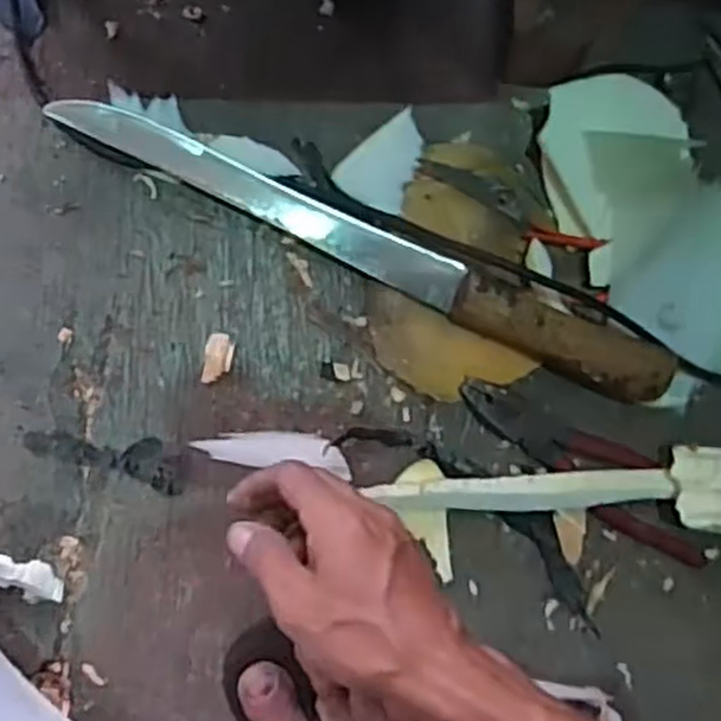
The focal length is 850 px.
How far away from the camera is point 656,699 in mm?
599

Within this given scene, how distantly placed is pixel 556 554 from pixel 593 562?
2.8 centimetres

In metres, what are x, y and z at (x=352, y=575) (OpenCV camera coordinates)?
(-0.005, 0.099, 0.404)

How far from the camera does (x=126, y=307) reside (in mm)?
545

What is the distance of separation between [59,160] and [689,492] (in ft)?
1.521

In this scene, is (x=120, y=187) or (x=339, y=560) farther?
(x=120, y=187)

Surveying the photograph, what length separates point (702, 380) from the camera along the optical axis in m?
0.604

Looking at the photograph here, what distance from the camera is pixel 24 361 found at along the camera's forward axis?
533mm

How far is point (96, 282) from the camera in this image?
21.26 inches

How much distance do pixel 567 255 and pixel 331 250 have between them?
0.162 meters

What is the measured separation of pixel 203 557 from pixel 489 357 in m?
0.230

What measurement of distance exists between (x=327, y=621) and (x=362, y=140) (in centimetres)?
32.0

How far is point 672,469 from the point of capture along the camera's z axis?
58.0 cm

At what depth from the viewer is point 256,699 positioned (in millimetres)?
535

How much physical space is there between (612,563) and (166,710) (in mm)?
309

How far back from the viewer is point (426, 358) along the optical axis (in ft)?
1.873

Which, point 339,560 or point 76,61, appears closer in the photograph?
point 339,560

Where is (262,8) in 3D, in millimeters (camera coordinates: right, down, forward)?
(-68, -243, 560)

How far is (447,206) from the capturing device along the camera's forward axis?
1.840 ft

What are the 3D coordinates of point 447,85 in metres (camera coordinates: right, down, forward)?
(0.060, -0.194, 0.584)
